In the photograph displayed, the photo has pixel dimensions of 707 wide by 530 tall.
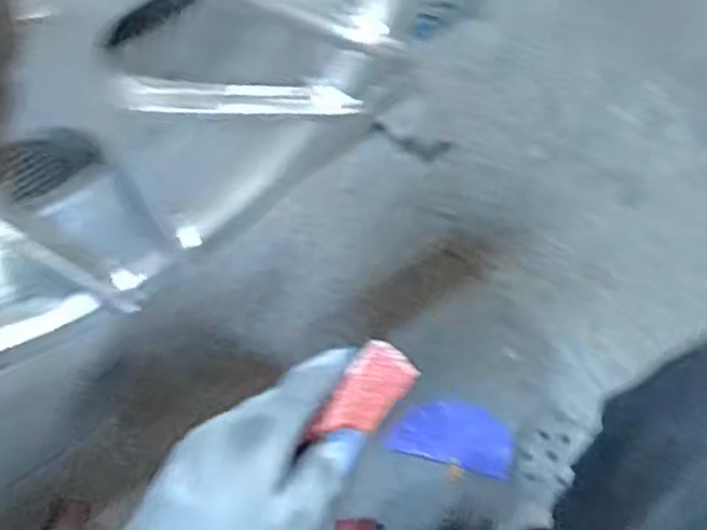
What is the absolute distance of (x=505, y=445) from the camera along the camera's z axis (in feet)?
2.851

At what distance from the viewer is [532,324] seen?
940 millimetres

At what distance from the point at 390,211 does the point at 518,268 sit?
0.182 meters

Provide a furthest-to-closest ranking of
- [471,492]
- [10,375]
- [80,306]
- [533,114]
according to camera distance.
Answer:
[533,114] > [10,375] > [471,492] > [80,306]

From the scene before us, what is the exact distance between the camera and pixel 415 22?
3.554 ft

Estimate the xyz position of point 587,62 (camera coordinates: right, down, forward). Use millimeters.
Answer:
(325, -282, 1088)

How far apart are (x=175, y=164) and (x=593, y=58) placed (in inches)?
29.23

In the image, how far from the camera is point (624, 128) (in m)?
1.020

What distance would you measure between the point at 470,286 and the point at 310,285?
201 millimetres

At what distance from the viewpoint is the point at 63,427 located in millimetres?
930

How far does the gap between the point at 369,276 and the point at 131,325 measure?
29.6 cm

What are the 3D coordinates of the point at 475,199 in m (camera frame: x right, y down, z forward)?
(0.159, -0.086, 1.026)

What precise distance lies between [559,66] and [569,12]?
99 mm

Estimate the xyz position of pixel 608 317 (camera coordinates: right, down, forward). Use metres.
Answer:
(0.309, 0.064, 0.949)

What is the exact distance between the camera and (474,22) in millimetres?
1113

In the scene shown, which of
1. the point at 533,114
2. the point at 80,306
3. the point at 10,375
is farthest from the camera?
the point at 533,114

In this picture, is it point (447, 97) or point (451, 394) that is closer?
point (451, 394)

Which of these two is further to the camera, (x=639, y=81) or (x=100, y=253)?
(x=639, y=81)

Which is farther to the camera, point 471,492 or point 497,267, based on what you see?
point 497,267

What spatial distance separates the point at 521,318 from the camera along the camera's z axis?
0.945 m

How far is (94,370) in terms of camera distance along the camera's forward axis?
3.071 feet

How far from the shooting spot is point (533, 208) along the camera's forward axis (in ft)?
3.312

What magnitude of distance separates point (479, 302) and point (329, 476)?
1.883ft
